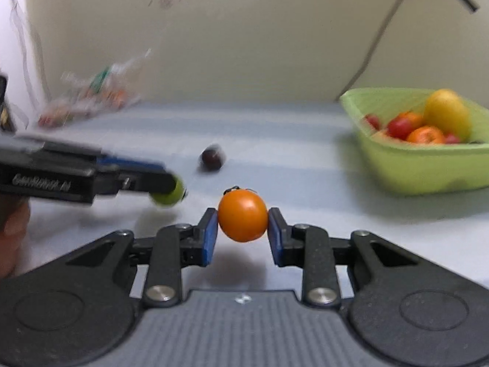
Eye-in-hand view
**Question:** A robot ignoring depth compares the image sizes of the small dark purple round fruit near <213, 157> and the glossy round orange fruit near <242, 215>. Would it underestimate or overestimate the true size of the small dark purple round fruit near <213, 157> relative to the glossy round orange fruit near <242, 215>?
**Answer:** underestimate

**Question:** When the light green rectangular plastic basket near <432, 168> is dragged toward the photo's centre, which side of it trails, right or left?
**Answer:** right

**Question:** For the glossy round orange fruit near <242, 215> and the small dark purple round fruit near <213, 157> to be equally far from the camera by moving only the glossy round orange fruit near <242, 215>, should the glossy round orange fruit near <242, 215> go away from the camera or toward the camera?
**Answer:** away from the camera

